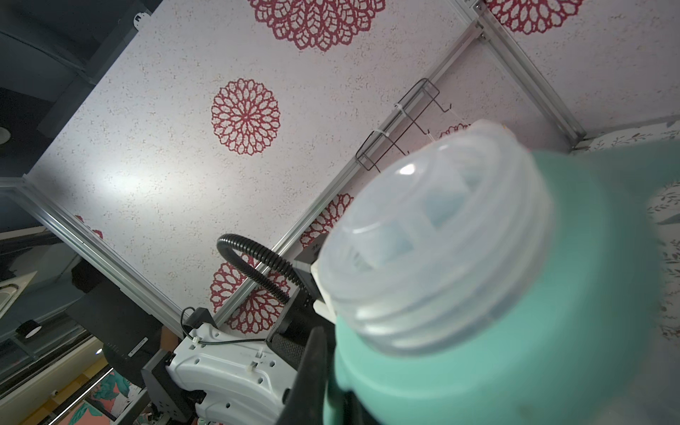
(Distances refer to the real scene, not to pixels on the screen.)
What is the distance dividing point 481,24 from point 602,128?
36.3 cm

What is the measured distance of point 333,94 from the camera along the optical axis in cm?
58.5

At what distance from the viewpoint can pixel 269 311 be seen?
0.64 meters

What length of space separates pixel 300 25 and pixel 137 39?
14.77 inches

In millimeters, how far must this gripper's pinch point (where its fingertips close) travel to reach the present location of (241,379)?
251

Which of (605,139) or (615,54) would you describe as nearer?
(615,54)

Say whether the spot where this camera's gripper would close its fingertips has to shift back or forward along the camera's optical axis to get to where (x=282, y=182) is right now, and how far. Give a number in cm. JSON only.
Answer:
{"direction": "forward", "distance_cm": 50.5}

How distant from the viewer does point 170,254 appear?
604 mm

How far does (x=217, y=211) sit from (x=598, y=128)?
938 mm

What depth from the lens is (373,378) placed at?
0.07 meters

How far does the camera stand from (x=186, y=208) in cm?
59.4

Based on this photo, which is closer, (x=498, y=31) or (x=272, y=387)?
(x=272, y=387)

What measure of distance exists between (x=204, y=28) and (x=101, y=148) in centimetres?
36.3

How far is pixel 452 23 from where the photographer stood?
57.9 centimetres

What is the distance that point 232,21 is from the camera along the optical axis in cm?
55.5

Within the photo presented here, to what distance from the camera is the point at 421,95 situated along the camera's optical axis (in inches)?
22.56

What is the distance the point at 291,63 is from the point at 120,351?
85.0 centimetres

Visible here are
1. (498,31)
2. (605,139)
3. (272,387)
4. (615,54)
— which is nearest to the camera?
(272,387)

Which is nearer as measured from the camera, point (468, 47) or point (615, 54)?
point (615, 54)

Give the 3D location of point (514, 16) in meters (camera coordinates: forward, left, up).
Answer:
(0.530, -0.397, 0.399)

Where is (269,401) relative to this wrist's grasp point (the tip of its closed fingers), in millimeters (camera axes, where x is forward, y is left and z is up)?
(174, 77, -153)

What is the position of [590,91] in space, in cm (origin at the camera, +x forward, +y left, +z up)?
(52.4, -56.1, 24.1)

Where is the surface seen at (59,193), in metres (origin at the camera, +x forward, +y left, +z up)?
(0.574, 0.673, 0.032)

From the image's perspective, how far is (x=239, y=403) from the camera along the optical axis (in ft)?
0.98

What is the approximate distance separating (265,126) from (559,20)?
0.65m

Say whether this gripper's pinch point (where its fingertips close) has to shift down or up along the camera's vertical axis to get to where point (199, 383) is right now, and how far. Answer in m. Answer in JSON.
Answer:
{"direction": "down", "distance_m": 0.152}

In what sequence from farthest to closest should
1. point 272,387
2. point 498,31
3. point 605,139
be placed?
point 498,31, point 605,139, point 272,387
